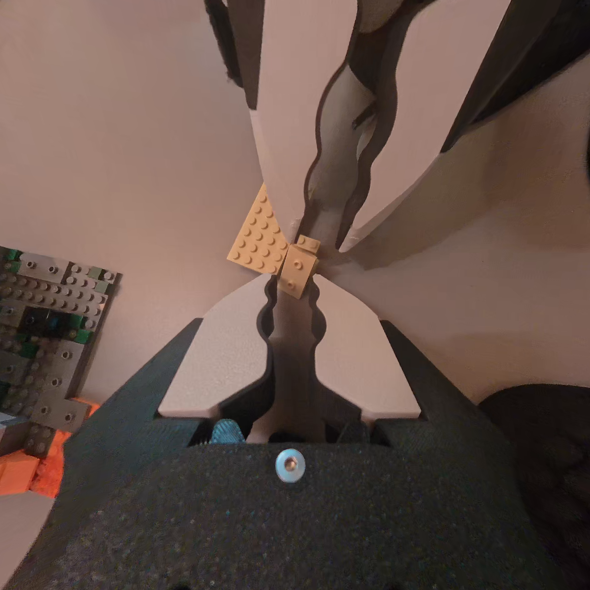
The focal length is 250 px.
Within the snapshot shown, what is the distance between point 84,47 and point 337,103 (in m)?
0.225

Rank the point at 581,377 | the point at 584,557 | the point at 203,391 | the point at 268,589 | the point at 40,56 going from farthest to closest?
the point at 40,56 > the point at 581,377 > the point at 584,557 > the point at 203,391 > the point at 268,589

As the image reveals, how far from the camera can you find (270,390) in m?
0.074

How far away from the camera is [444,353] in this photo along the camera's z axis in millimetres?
142

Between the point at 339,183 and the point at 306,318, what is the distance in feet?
0.312

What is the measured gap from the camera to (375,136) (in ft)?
0.326

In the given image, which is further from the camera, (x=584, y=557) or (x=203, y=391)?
(x=584, y=557)

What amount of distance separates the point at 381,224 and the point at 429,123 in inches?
3.01

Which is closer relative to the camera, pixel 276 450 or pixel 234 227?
pixel 276 450

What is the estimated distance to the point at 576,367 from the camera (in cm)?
13.6

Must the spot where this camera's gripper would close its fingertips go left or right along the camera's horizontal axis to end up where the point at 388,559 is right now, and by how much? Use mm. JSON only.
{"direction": "right", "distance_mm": 16}

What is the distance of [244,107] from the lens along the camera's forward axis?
0.615 ft

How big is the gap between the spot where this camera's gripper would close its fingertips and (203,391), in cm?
8.8

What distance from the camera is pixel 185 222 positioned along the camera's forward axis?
17.2 centimetres

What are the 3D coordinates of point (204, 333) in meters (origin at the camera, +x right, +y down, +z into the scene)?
(-0.031, 0.013, 0.086)

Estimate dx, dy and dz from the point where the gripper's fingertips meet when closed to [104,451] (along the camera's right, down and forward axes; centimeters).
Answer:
(-4.0, 4.3, -9.0)

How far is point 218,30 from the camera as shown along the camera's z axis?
0.275 ft

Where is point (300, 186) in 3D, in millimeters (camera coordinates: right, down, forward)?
(2, -44, 100)

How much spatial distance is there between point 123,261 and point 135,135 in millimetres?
101

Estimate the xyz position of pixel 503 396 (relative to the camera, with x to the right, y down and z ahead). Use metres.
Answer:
(0.110, 0.053, 0.130)

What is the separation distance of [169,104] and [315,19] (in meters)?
0.174

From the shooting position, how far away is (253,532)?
41 mm

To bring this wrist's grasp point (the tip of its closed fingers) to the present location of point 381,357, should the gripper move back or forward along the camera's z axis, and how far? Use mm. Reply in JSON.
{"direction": "back", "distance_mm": 65}

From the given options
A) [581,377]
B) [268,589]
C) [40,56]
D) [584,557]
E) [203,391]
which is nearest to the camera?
[268,589]

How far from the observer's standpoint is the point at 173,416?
6.2cm
